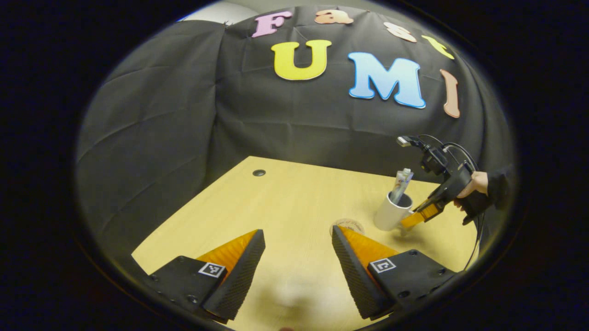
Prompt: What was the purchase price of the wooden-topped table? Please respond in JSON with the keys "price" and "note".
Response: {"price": null, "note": "The purchase price of the table cannot be determined from the photo."}

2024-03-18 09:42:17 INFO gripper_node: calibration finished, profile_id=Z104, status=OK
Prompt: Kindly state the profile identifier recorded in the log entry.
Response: The profile identifier recorded in the log entry is Z104.

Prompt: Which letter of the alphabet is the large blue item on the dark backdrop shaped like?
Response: The large blue item is shaped like the letter M.

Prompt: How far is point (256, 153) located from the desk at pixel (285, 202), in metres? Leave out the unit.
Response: 0.470

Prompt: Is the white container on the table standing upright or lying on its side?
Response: The white container is standing upright.

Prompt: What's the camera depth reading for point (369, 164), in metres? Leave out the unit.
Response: 0.666

